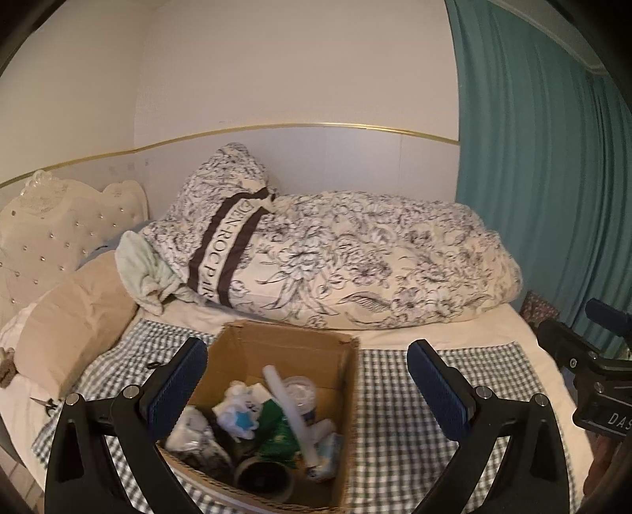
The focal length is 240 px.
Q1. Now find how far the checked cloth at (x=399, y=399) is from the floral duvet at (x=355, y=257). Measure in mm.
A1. 361 mm

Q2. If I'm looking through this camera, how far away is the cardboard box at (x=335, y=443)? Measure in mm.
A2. 292 mm

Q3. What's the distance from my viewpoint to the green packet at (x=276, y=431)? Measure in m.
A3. 0.290 m

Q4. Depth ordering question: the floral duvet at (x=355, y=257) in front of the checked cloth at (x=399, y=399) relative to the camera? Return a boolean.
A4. False

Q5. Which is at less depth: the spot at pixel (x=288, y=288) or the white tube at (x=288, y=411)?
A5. The white tube at (x=288, y=411)

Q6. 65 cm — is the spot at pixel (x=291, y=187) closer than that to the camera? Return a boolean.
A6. False

